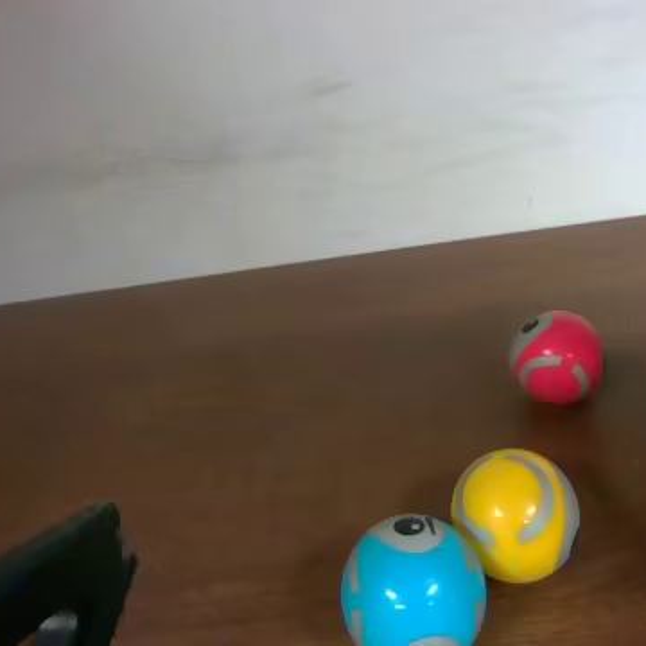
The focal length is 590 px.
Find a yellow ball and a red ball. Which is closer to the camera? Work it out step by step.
Yellow ball: pixel (514, 496), depth: about 25.0 cm
Red ball: pixel (555, 352), depth: about 34.9 cm
Depths: 25.0 < 34.9
Closer to the camera: yellow ball
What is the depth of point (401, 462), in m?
0.352
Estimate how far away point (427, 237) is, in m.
0.620
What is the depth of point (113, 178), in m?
0.573
